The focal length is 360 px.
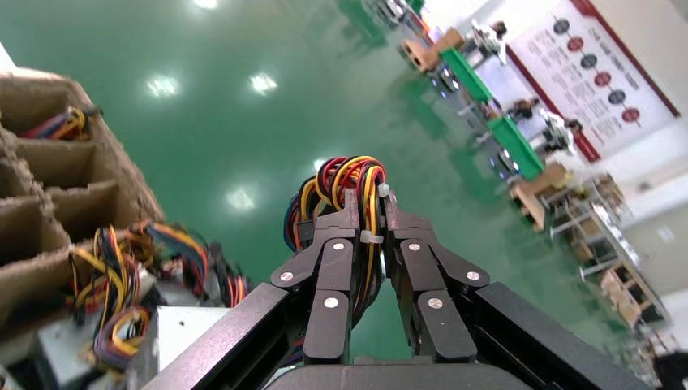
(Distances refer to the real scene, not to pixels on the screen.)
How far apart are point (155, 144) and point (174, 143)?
0.166 feet

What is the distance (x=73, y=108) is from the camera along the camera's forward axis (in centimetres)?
51.0

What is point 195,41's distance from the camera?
1.177 m

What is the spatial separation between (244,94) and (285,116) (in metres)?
0.171

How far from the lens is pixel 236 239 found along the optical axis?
0.894m

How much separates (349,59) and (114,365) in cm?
203.1

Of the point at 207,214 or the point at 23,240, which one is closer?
the point at 23,240

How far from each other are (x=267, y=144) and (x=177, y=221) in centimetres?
44.8

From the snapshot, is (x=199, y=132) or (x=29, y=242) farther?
(x=199, y=132)

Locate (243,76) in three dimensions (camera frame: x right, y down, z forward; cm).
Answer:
(-37.0, -44.0, 127.1)

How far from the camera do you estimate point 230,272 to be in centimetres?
53.7

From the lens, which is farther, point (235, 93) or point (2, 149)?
point (235, 93)

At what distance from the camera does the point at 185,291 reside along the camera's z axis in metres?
0.484

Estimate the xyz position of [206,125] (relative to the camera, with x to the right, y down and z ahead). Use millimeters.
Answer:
(-405, -212, 1021)

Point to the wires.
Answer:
(340, 175)

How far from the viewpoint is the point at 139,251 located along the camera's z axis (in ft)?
1.501

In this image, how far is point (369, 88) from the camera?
6.823 ft

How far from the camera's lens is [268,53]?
1.479 meters
